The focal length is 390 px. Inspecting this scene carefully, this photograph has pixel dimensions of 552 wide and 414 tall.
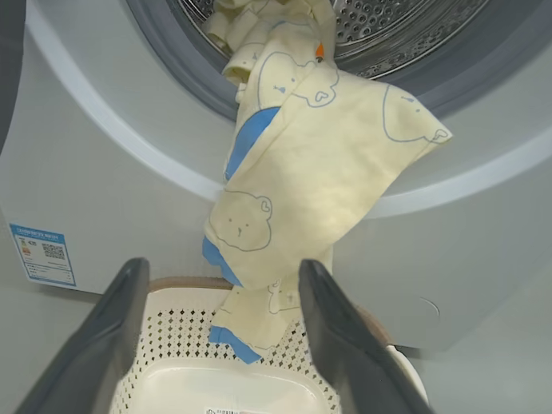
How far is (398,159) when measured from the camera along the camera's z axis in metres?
0.32

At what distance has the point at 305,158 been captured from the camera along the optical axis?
312 mm

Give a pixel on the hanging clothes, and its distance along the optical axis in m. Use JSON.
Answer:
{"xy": [303, 165], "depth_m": 0.312}

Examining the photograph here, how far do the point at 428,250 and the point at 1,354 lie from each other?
1.699 ft

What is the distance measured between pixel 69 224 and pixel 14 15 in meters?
0.24

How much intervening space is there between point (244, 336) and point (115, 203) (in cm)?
20.6

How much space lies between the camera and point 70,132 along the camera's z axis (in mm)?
329

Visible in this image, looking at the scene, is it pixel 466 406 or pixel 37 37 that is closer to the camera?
pixel 37 37

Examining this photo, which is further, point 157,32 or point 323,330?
point 157,32

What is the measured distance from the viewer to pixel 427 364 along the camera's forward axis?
57.3 centimetres

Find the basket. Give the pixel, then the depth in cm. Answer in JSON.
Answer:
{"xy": [191, 405], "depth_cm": 45.2}

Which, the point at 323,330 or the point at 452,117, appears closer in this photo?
the point at 323,330

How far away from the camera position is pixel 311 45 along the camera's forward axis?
34.4cm

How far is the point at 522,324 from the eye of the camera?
2.217 ft

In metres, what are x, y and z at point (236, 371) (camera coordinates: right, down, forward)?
(-0.050, 0.208, 0.490)

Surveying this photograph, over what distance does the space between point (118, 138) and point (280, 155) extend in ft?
0.48

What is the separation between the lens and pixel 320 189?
31.6 centimetres

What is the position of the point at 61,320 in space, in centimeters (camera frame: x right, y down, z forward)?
(-29.0, 15.4, 49.6)

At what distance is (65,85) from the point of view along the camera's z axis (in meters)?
0.30
